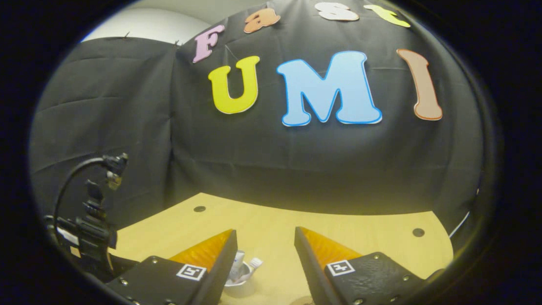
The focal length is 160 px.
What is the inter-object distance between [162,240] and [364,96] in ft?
2.651

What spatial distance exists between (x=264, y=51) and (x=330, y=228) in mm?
837

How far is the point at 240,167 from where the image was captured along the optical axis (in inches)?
28.49

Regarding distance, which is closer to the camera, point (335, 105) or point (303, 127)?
point (335, 105)

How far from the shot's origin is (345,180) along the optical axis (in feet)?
1.639

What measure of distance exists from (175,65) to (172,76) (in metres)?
0.101

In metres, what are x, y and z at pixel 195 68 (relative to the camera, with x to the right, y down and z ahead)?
(-0.455, -0.605, 0.768)

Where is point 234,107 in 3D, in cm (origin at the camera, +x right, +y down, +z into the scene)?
(-16.5, -24.1, 69.2)

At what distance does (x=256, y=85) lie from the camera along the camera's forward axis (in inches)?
24.80

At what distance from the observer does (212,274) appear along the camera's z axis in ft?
0.195

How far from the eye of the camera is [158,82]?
0.719 meters

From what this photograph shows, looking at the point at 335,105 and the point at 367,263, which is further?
the point at 335,105

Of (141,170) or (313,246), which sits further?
(141,170)

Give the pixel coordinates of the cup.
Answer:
(241, 279)

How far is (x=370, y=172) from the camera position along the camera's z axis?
1.473ft

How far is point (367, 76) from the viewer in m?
0.388

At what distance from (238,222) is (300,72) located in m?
0.654

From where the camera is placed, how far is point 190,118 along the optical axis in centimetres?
82.4
